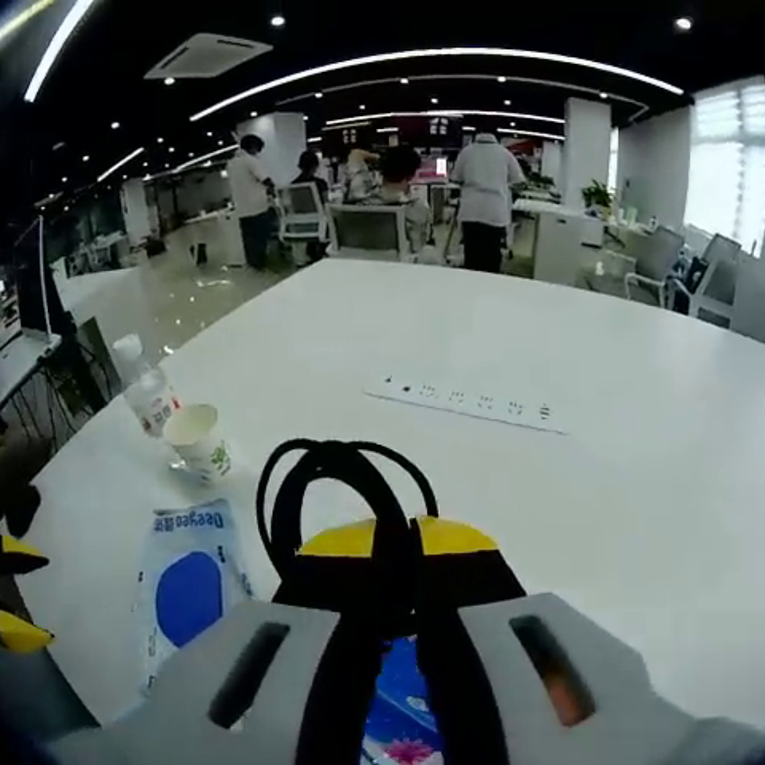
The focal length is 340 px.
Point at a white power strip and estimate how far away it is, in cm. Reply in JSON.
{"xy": [523, 413], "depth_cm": 43.5}
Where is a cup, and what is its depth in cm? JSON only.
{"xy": [190, 429], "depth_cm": 32.0}
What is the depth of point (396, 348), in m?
0.585
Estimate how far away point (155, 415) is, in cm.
31.0
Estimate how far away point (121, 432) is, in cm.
41.0
